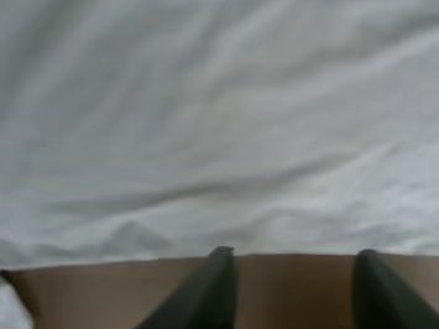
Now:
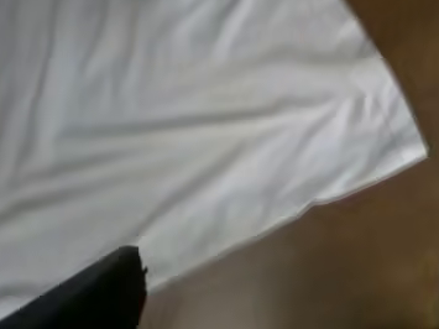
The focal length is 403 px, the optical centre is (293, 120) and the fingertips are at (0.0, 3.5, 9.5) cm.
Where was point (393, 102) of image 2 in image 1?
out of view
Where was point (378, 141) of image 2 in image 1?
out of view
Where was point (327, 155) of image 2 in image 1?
[415, 214]
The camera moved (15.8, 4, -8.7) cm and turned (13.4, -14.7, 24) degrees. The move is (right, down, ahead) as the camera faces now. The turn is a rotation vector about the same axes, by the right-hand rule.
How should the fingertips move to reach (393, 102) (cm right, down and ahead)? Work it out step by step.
In image 1: out of view, so can't triangulate
Estimated depth ≈ 29.3 cm
Right of the camera = (x - centre x) × depth / focal length = (393 - 293) × 29.3 / 403 = 7.3 cm
Down from the camera = (y - centre y) × depth / focal length = (102 - 120) × 29.3 / 403 = -1.3 cm
From the fingertips = (right, down, depth) - fingertips = (7.3, -1.3, 29.3) - (0.0, 3.5, 9.5) = (7.3, -4.8, 19.8) cm
Between the fingers? no
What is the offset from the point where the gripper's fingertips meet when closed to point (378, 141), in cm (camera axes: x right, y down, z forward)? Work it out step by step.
In image 1: out of view, so can't triangulate
Estimated depth ≈ 30.4 cm
Right of the camera = (x - centre x) × depth / focal length = (378 - 293) × 30.4 / 403 = 6.4 cm
Down from the camera = (y - centre y) × depth / focal length = (141 - 120) × 30.4 / 403 = 1.6 cm
From the fingertips = (right, down, depth) - fingertips = (6.4, 1.6, 30.4) - (0.0, 3.5, 9.5) = (6.4, -1.9, 20.9) cm
Between the fingers? no
